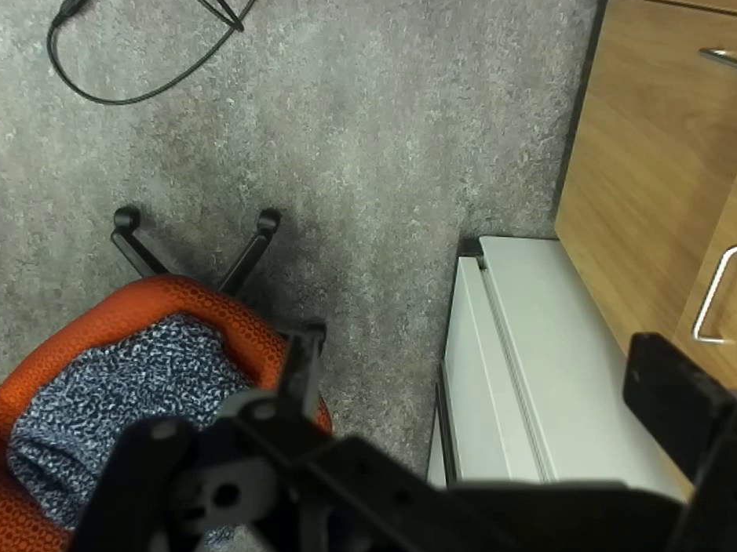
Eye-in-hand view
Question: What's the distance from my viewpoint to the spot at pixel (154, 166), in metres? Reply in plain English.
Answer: Looks like 1.33 m.

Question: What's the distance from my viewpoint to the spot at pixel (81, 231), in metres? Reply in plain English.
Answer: Looks like 1.44 m.

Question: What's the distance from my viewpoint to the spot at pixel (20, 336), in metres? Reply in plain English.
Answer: Looks like 1.62 m.

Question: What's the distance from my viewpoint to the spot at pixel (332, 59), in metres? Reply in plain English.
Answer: Looks like 1.19 m.

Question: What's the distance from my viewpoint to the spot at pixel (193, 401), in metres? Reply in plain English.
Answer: Looks like 0.96 m.

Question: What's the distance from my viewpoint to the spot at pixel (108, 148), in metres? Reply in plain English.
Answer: Looks like 1.32 m.

